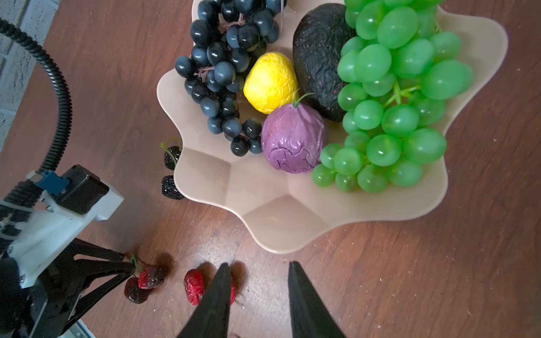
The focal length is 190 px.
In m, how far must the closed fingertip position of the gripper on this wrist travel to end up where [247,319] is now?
0.149

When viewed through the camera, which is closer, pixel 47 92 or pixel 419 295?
pixel 419 295

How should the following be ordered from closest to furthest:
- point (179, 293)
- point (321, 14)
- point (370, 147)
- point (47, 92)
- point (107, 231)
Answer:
point (370, 147)
point (321, 14)
point (179, 293)
point (107, 231)
point (47, 92)

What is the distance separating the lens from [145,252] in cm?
25.6

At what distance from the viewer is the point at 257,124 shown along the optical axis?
184 millimetres

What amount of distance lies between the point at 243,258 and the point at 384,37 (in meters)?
0.213

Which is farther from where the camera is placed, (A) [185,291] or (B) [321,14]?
(A) [185,291]

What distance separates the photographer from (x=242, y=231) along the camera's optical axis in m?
0.215

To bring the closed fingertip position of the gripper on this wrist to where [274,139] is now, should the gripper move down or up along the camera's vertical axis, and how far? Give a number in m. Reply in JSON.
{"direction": "up", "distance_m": 0.070}

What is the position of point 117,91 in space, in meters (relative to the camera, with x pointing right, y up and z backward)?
(-0.241, 0.116, -0.320)

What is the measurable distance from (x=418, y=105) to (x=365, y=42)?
0.164 ft

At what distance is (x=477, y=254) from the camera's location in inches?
5.93

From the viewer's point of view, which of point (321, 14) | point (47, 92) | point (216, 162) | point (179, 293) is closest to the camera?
point (321, 14)

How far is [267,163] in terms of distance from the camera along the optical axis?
0.198 m

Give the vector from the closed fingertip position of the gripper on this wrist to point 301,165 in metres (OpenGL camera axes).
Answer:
(0.035, 0.050, -0.066)

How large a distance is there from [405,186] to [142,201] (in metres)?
0.301

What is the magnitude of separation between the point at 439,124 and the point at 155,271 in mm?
304

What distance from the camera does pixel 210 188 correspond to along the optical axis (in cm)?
17.4

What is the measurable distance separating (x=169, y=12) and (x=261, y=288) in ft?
1.292

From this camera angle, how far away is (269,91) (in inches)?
6.76

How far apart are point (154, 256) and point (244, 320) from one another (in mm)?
139

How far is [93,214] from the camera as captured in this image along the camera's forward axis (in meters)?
0.202

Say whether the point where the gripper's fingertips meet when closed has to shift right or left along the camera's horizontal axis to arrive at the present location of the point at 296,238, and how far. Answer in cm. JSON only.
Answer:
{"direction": "right", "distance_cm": 2.6}

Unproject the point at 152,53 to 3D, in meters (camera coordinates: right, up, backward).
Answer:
(-0.172, 0.167, -0.304)

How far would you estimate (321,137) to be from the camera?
15.0 cm

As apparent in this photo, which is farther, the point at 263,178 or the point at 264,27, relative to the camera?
the point at 263,178

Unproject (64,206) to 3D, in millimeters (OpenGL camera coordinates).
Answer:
(-189, -38, -183)
